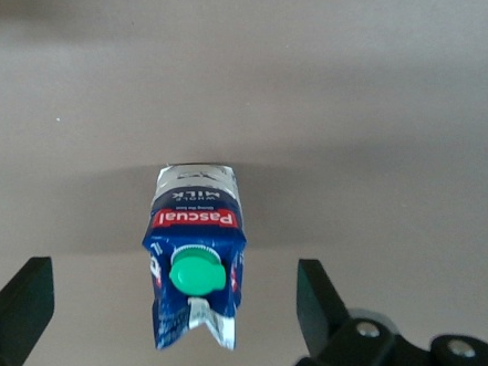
Euclidean distance to the green cap from fingertips: 10.6 centimetres
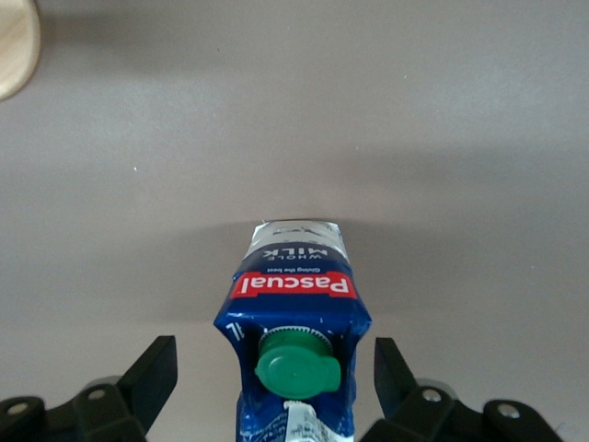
Euclidean distance to the green cap from fingertips: 2.7 centimetres
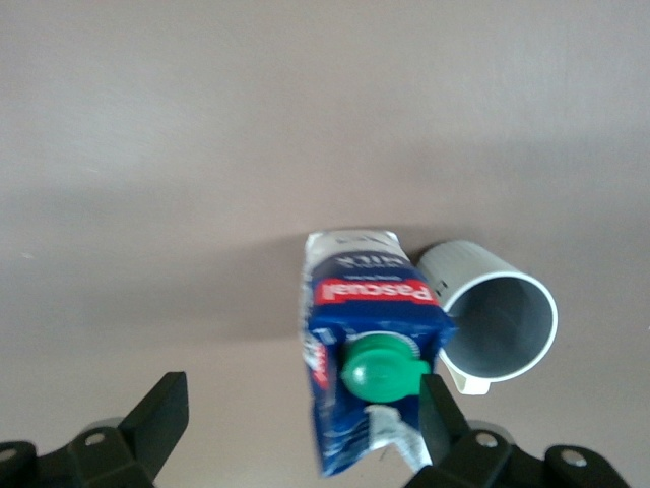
Euclidean distance to the cup from fingertips: 22.2 centimetres
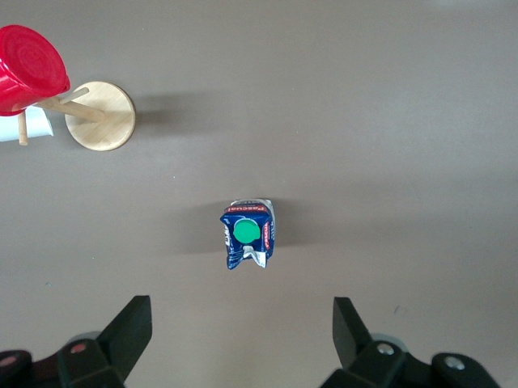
Euclidean distance to the green cap from fingertips: 24.8 centimetres
